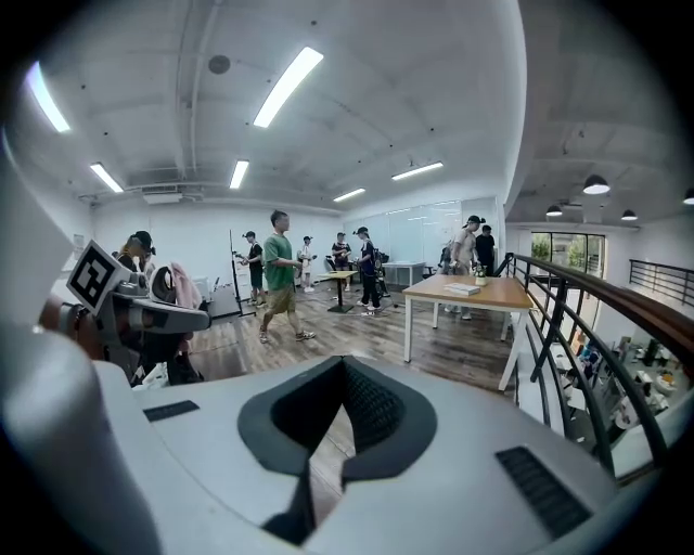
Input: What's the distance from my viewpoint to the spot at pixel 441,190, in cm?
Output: It's roughly 387.0 centimetres from the lens.
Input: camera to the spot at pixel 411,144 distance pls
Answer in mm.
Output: Roughly 3216 millimetres.
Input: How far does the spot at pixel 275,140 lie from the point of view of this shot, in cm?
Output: Its depth is about 284.3 centimetres.
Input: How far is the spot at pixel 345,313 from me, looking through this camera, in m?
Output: That's 3.052 metres.
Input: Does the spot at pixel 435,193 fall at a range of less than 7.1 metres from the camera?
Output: Yep.
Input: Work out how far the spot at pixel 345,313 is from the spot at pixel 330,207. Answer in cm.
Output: Estimated: 455.9 centimetres.
